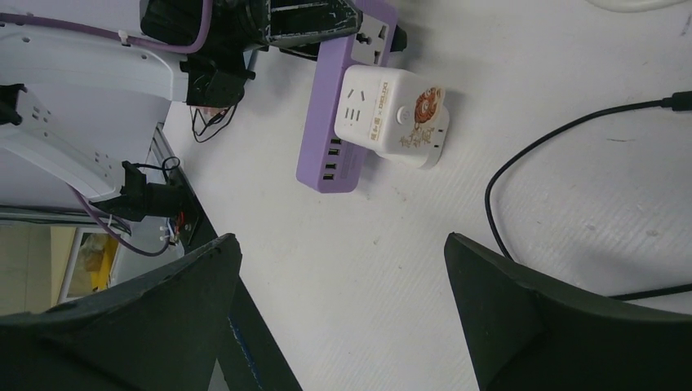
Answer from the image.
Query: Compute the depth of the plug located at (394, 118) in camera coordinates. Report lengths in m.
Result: 0.228 metres, roughly.
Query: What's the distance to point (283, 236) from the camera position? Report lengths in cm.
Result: Maybe 43.1 centimetres.
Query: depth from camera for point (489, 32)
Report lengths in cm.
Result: Looks like 27.5 centimetres.
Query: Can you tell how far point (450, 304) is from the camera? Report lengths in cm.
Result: Maybe 26.7 centimetres.
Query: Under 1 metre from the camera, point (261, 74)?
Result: yes
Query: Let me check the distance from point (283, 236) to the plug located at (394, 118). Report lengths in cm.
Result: 25.1 centimetres
